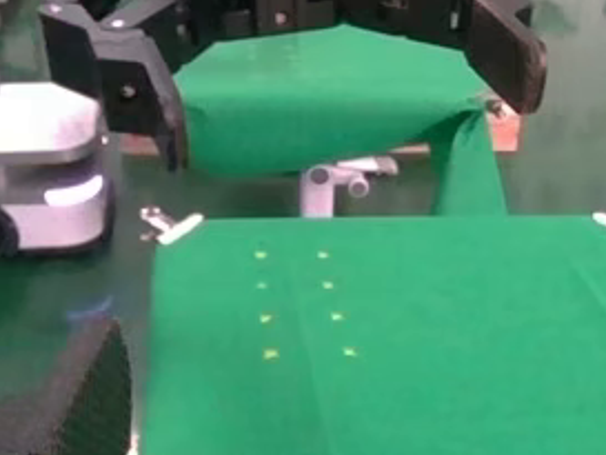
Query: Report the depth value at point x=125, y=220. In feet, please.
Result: Its depth is about 7.3 feet.
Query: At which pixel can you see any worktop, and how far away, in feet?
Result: x=427, y=411, 2.7 feet
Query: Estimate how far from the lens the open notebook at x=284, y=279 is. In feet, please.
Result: No open notebook in view, so I can't say.
